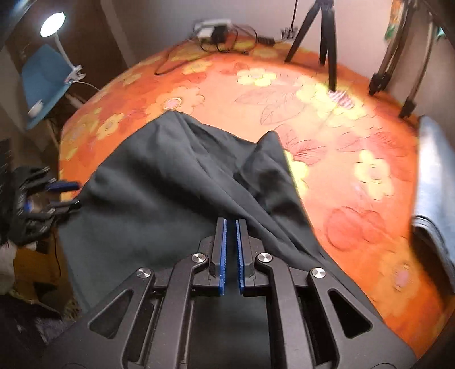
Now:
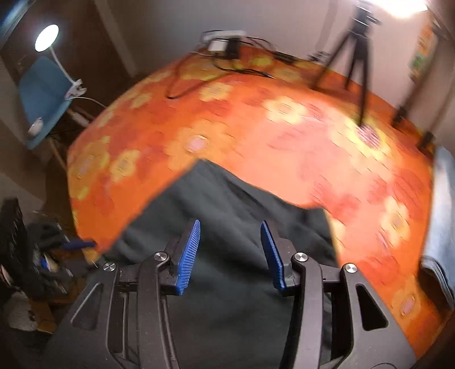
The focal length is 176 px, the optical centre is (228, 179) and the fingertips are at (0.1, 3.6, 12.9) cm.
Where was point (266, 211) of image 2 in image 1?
[220, 145]
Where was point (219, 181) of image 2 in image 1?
[182, 123]
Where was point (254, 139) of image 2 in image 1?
[223, 97]
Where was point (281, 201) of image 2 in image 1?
[237, 138]
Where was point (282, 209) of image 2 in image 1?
[237, 144]
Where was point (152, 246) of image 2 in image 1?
[117, 179]
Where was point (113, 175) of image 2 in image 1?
[98, 135]
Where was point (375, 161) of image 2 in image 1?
[347, 119]
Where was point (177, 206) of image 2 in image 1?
[141, 142]
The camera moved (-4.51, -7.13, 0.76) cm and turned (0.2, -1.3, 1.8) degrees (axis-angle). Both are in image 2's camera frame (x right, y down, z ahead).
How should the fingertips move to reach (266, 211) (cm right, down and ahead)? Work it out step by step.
In image 1: (220, 145)
Lens distortion: small
Corrected for the turn = (220, 145) rotated by (-0.2, 1.3, -1.8) degrees = (223, 146)
Parallax in y = 146 − 211 = -65 px
Pixels from centre = 146 − 179 = -33 px
Depth = (focal length × move down − pixels from centre × move ahead) / parallax = (176 × (-7.13) − (-33) × 0.76) / (-65) = (-1254.88 − (-25.08)) / (-65) = -1229.8 / (-65) = 18.9 cm
Right of the camera ≈ 4.2 cm
Down from the camera ≈ 3.5 cm
Offset = (right, down, depth) − fingertips = (4.2, 3.5, 18.9) − (0.1, 3.6, 12.9) = (4.1, -0.1, 6.0) cm
Between the fingers? no
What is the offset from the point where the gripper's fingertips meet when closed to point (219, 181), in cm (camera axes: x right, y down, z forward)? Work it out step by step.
In image 1: (182, 123)
Lens distortion: small
Corrected for the turn = (182, 123) rotated by (-0.2, 1.3, -1.8) degrees = (185, 125)
Parallax in y = 125 − 181 = -56 px
Pixels from centre = 125 − 179 = -54 px
Depth = (focal length × move down − pixels from centre × move ahead) / parallax = (176 × (-7.13) − (-54) × 0.76) / (-56) = (-1254.88 − (-41.04)) / (-56) = -1213.84 / (-56) = 21.7 cm
Right of the camera = (x − centre x) × depth / focal length = (219 − 228) × 21.7 / 176 = -1.1 cm
Down from the camera = (y − centre y) × depth / focal length = (181 − 179) × 21.7 / 176 = 0.2 cm
Offset = (right, down, depth) − fingertips = (-1.1, 0.2, 21.7) − (0.1, 3.6, 12.9) = (-1.2, -3.4, 8.8) cm
Between the fingers? no
